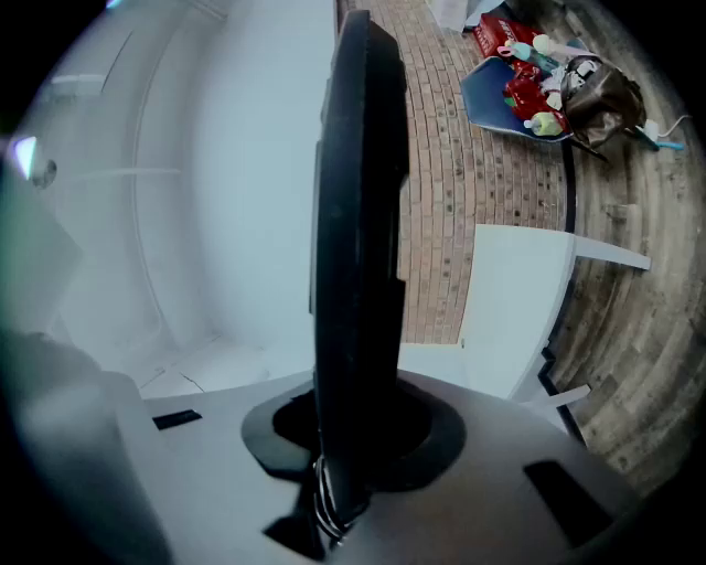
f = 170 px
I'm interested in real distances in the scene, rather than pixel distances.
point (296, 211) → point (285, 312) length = 88.1 cm.
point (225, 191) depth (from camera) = 126.9 cm.
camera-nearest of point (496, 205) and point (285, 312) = Point (496, 205).
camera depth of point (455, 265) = 103.1 cm.
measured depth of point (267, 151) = 108.4 cm.
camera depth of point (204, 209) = 138.7 cm.
